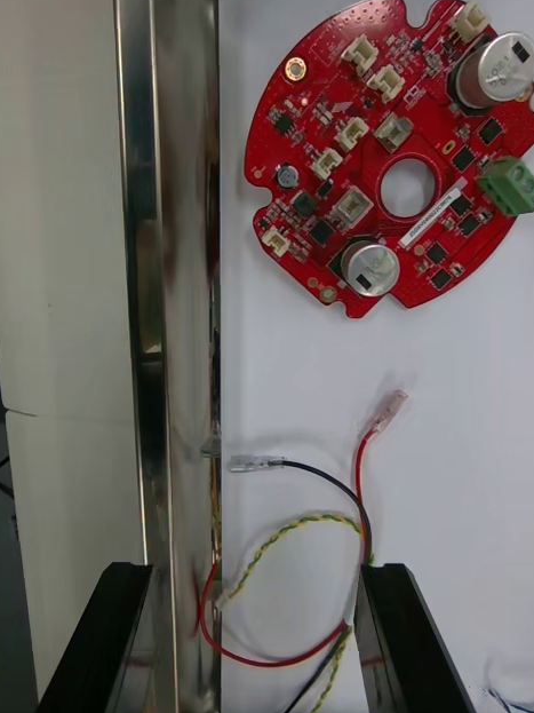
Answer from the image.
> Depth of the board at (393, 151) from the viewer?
Estimated at 0.140 metres.
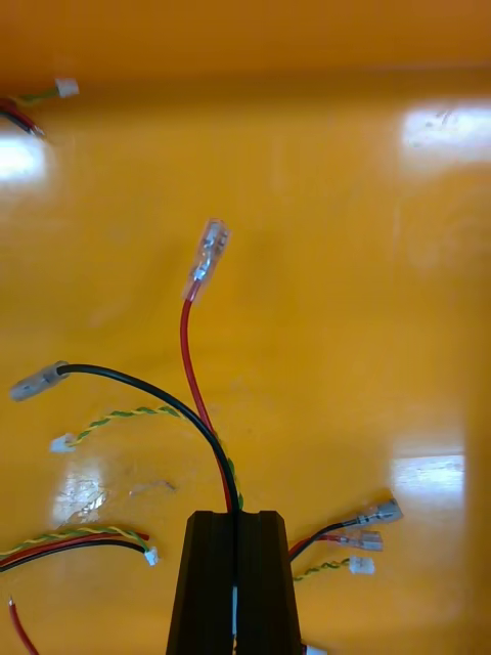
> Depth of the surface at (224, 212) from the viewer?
Estimated at 0.131 metres.
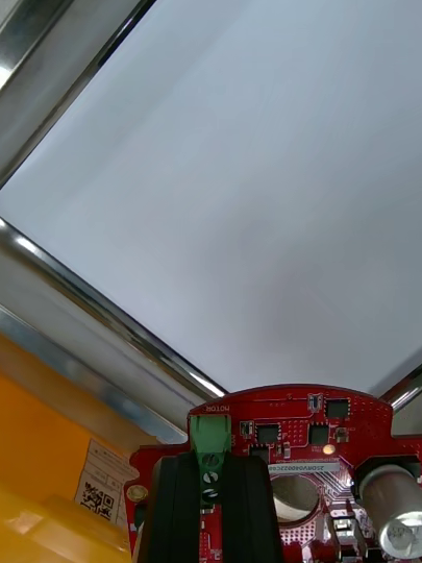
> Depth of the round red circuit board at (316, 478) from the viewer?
Estimated at 0.121 metres.
